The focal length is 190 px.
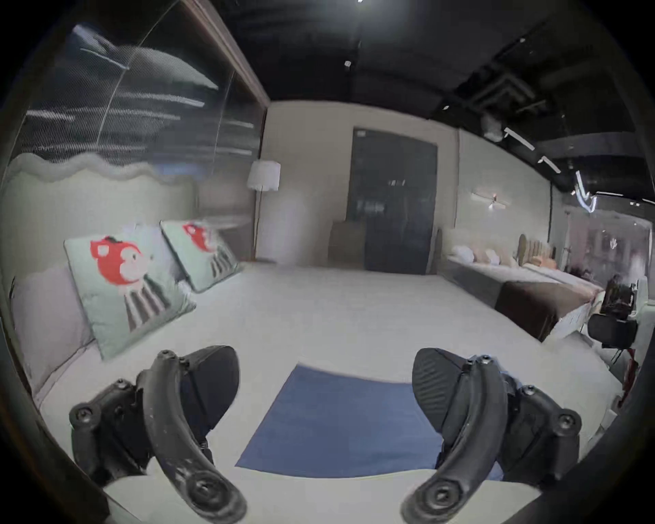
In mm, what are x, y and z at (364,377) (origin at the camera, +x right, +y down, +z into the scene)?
(86, 276, 402)

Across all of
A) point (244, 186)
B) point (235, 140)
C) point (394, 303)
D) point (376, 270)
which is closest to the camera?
point (394, 303)

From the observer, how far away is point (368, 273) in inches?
52.23

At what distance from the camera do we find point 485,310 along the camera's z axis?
2.509ft

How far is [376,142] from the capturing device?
2.556m

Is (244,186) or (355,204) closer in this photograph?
(244,186)

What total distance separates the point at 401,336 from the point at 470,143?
12.558 ft

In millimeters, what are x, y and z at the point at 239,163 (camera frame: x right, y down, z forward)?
(-1087, -1214, 2043)

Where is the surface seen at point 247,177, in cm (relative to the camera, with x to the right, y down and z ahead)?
(-108.2, -112.0, 230.1)

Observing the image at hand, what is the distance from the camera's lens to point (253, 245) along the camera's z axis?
271.9 cm

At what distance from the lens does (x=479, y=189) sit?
264.4 centimetres

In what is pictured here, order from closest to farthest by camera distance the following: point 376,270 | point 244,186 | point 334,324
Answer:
1. point 334,324
2. point 244,186
3. point 376,270

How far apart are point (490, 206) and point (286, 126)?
3827 millimetres

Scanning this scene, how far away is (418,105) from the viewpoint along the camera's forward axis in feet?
6.952

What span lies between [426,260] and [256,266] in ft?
8.976

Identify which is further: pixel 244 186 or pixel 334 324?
pixel 244 186

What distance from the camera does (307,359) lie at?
18.18 inches

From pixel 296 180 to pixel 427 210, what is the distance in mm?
2095

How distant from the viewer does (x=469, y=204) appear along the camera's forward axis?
271.6 centimetres

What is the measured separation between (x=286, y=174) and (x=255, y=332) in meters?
2.617

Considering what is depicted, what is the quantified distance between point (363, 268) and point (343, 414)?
1.636m

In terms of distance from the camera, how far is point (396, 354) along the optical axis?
49.3 cm
